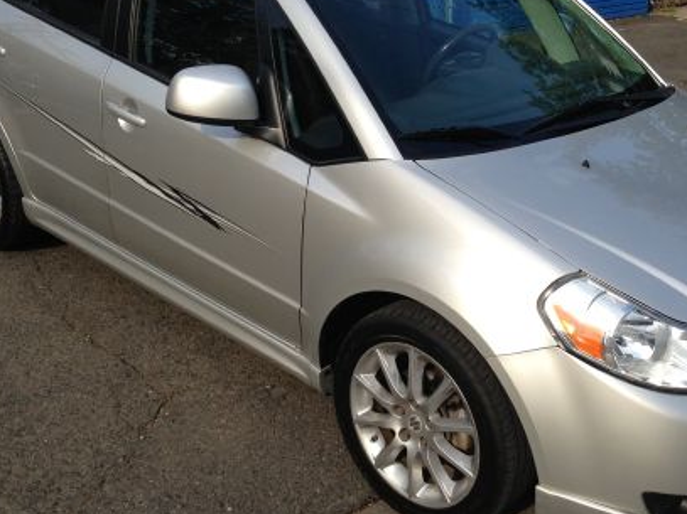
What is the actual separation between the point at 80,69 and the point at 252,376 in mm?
1336

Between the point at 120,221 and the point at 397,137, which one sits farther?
the point at 120,221

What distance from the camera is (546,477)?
2.74 m

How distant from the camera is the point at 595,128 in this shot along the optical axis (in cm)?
340

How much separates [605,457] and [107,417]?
1.86 m

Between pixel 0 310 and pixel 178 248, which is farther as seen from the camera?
pixel 0 310

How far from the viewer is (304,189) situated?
3203 mm

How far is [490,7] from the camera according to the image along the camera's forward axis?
3871 millimetres

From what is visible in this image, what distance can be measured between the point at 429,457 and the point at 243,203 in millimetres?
1011

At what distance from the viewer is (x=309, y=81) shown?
10.7ft

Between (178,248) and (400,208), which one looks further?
(178,248)

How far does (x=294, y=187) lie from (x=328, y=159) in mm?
141

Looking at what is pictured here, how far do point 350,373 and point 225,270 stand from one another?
660 mm

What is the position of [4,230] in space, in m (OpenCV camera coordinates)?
(-1.54, -0.13, 4.89)

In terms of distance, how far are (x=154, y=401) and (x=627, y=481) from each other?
185cm

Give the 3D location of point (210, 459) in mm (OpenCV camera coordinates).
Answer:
(-434, 662, 3489)

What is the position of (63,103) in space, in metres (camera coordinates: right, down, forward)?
(-1.09, -0.60, 4.14)

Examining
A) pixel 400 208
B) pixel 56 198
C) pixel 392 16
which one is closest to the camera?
pixel 400 208

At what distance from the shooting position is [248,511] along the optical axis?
323cm

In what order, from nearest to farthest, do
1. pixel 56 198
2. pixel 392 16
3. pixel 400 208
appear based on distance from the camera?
pixel 400 208 < pixel 392 16 < pixel 56 198

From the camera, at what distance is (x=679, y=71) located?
9193 millimetres

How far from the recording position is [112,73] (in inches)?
153

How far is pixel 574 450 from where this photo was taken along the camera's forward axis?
2.65m
